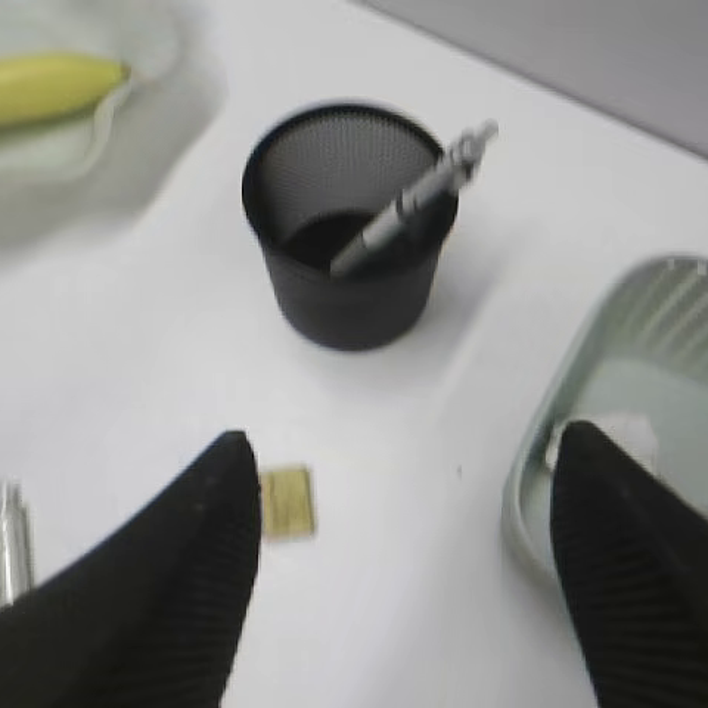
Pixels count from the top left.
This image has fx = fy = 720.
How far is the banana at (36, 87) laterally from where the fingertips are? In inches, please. Left by 7 in
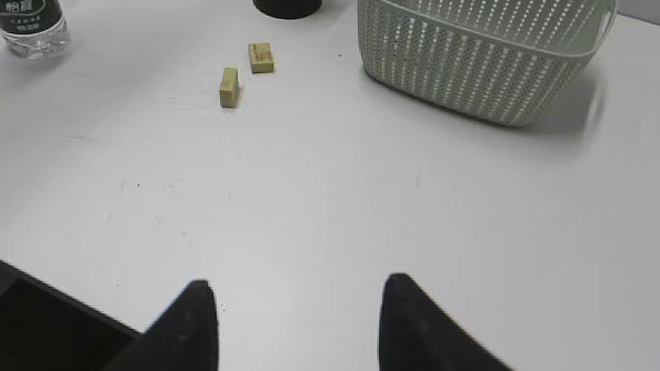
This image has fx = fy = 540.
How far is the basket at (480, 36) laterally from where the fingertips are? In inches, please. Right by 6 in
